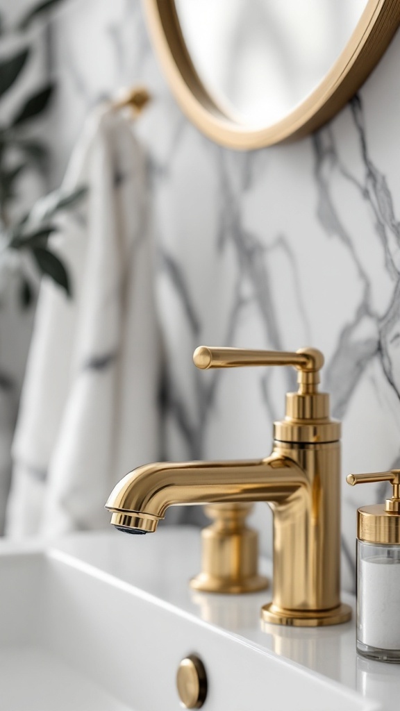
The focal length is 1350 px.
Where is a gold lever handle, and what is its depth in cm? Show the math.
Position in the image: (257, 358)
Endpoints: (193, 357), (322, 360)
Apparent size = sqrt((322 - 193)^2 + (360 - 357)^2) = 129 px
Real size ≈ 8.0 cm
Depth = focal length * real size / apparent size = 1350 * 8.0 / 129 = 83.7 cm
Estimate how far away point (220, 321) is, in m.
1.081
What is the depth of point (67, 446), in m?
1.106
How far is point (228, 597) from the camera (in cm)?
91.5
